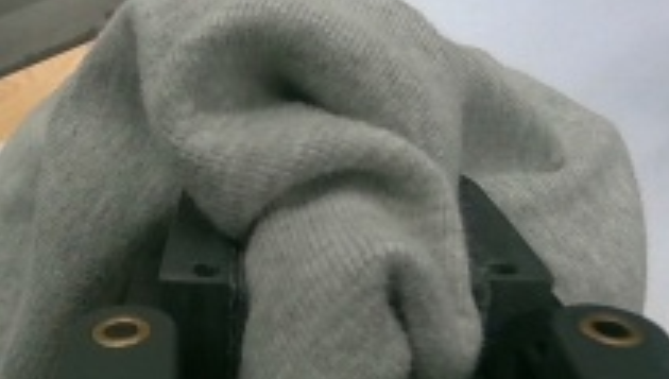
depth of point [4, 58]: 152.1 cm
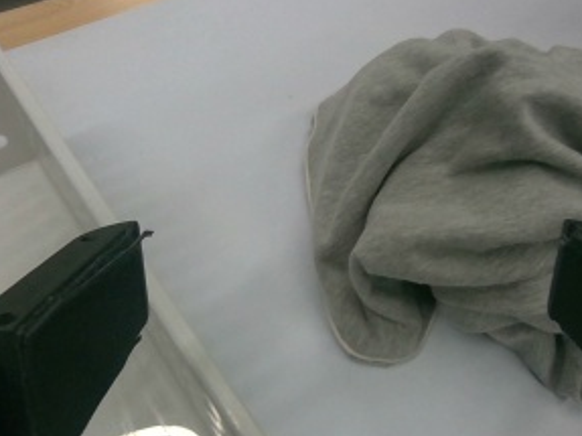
depth of point [187, 262]: 24.0 cm
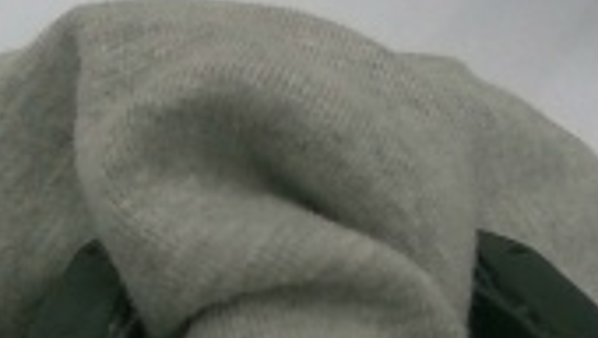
depth of point [96, 209]: 8.2 cm
